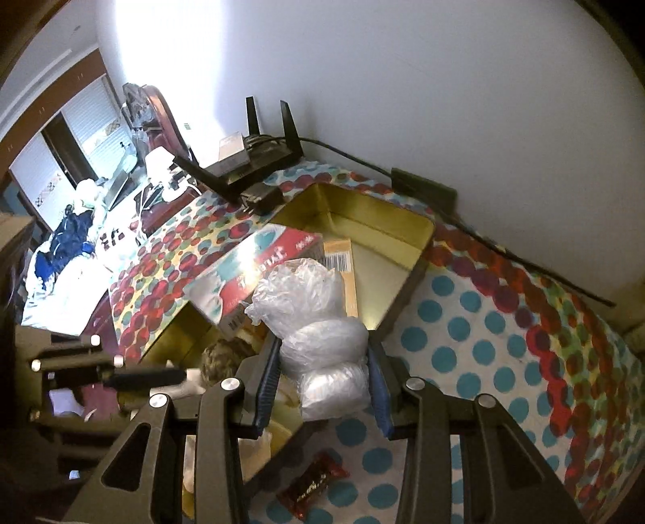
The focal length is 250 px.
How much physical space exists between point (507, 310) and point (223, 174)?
17.06 inches

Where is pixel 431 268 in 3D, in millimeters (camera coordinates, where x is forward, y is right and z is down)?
(240, 113, -6)

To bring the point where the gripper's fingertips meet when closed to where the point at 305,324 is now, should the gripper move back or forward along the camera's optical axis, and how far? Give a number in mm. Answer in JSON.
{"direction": "back", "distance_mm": 25}

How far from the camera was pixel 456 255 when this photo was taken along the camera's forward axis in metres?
0.242

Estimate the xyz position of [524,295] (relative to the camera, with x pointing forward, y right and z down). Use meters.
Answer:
(0.196, 0.213, 0.023)

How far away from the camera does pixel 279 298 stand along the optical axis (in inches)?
4.32

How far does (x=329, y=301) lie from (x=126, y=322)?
34.0 centimetres

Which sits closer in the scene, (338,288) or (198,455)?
(198,455)

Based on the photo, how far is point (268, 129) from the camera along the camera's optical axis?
0.446 meters

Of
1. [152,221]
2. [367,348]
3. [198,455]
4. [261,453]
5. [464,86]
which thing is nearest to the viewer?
[198,455]

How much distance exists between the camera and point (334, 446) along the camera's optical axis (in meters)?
0.162

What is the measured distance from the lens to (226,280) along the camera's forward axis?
0.171 m

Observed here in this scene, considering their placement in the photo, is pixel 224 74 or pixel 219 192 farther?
pixel 224 74

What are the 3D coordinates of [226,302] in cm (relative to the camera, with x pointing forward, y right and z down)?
(15.5, -6.3, 1.9)

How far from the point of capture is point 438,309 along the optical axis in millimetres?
213

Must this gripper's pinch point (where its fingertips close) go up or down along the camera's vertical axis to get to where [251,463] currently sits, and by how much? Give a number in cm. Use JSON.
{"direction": "down", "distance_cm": 8.7}

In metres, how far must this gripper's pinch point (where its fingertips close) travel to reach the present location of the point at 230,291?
0.076

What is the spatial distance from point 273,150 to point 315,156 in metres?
0.074

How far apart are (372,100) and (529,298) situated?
29.7 cm

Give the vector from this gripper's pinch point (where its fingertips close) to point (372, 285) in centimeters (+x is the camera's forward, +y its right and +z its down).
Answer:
(11.1, 4.8, -2.5)

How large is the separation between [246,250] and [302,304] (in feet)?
0.345

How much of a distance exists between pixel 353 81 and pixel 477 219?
23.9 centimetres

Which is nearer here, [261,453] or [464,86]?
[261,453]

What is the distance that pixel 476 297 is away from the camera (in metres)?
0.210

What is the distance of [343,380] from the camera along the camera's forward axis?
0.289 ft

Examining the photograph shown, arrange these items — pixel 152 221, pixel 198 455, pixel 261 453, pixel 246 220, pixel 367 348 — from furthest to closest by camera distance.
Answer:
pixel 152 221 > pixel 246 220 > pixel 261 453 > pixel 367 348 > pixel 198 455

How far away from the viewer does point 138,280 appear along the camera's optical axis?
0.322m
